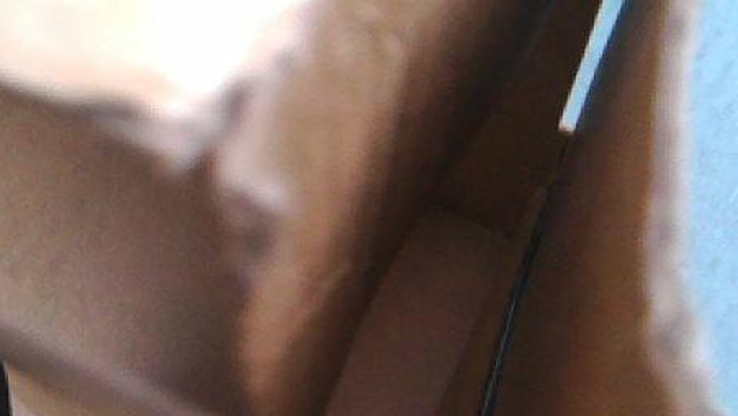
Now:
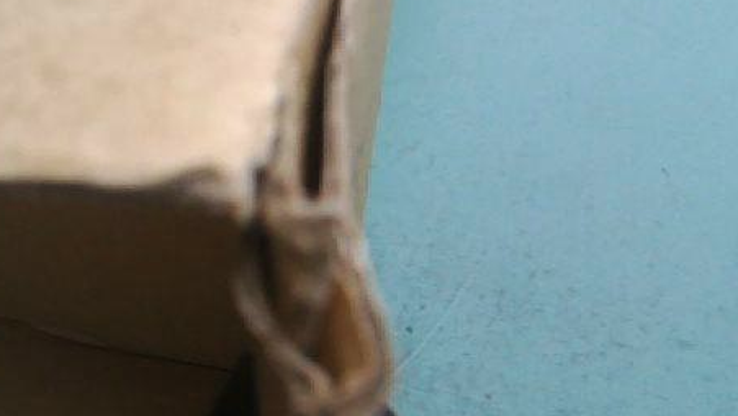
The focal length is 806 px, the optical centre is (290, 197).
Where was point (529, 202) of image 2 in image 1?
out of view
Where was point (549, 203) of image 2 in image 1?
out of view
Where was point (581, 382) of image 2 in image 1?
out of view
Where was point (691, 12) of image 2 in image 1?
out of view
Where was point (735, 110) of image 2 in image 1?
out of view
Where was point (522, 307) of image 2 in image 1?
out of view
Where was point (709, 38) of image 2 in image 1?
out of view
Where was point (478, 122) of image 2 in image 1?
out of view
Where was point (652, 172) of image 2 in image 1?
out of view
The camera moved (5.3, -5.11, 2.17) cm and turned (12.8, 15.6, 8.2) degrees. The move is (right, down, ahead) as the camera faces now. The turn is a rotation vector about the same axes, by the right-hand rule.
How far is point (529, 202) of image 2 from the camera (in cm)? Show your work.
In image 1: out of view, so can't triangulate
Depth by eye ≈ 29.1 cm
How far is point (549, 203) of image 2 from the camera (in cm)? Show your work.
In image 1: out of view, so can't triangulate
Depth by eye ≈ 29.1 cm
